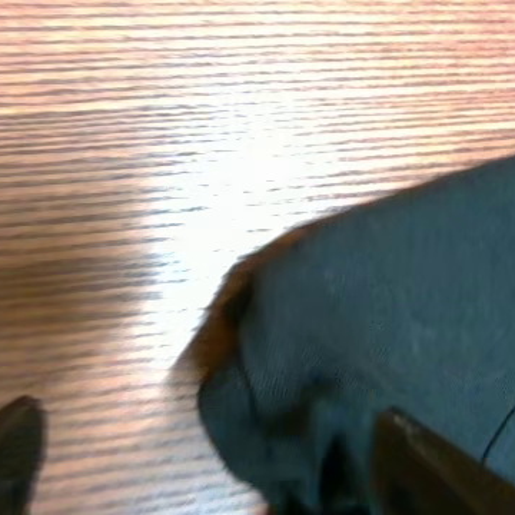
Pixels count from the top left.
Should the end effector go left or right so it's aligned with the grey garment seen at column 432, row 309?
Right, that's it.
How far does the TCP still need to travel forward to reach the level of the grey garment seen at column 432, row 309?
1.9 inches forward.
